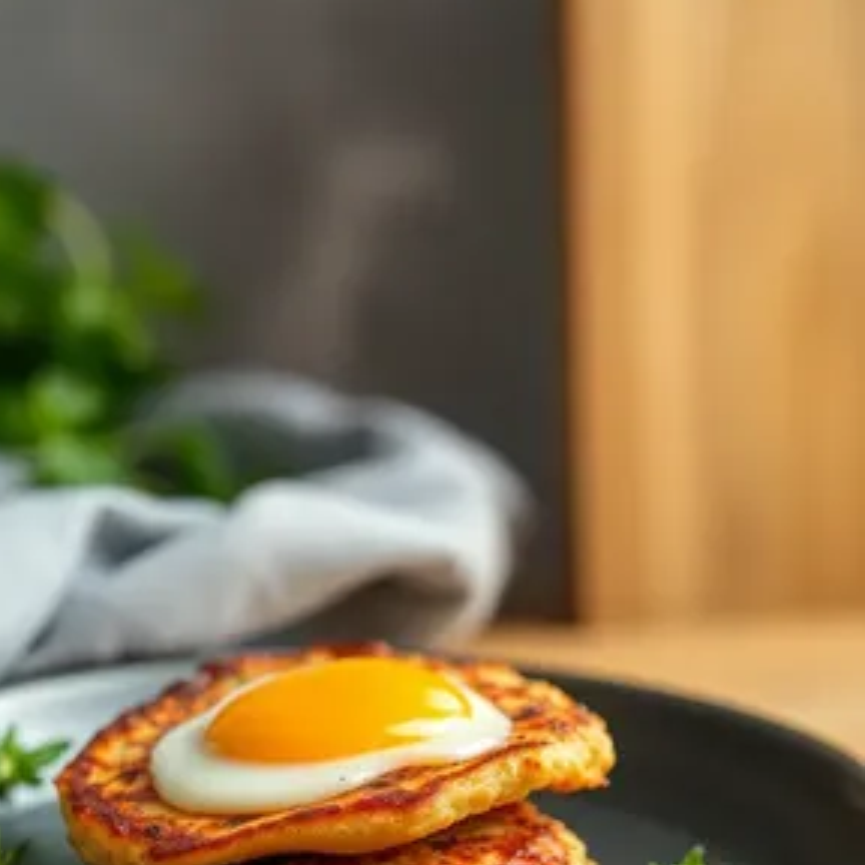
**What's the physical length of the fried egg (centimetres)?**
6.1

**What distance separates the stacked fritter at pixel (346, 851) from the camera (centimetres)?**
62.8

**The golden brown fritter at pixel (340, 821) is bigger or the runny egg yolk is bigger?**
golden brown fritter

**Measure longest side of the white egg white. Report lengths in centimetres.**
6.3

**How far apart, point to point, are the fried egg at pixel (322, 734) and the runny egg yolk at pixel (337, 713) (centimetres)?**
0.6

